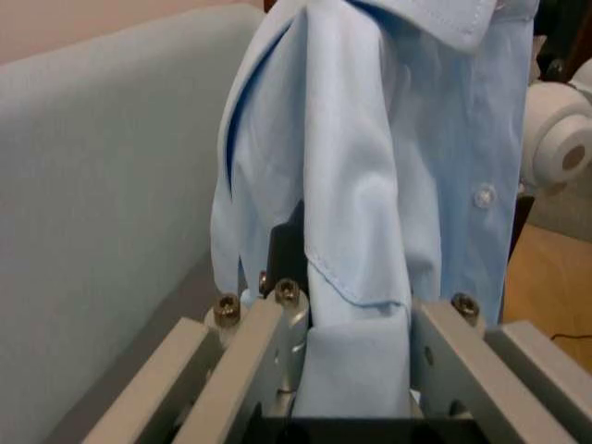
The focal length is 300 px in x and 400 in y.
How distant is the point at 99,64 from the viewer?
1.613 ft

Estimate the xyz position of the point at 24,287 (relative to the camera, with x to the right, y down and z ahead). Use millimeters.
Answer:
(-395, 70, 437)

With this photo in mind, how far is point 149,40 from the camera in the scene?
22.19 inches

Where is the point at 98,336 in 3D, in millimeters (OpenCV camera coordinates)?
(-356, 154, 543)

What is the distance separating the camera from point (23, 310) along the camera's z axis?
0.440 metres

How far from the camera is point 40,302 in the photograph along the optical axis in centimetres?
45.6

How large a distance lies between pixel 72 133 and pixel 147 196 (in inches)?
5.95

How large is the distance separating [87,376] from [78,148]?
303 mm

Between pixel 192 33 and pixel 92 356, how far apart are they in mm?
512

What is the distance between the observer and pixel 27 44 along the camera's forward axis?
491 millimetres

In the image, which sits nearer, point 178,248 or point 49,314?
point 49,314

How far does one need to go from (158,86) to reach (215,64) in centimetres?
15.2

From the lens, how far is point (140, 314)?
0.610 m

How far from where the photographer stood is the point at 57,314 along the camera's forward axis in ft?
1.576

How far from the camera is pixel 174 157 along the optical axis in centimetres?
62.5

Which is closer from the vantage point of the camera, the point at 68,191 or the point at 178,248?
the point at 68,191

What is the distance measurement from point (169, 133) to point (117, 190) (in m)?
0.135

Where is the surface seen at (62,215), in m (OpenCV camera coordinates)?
(-0.361, -0.009, 0.465)

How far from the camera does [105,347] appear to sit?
0.558 metres

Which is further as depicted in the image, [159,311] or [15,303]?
[159,311]

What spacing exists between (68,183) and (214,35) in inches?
14.76
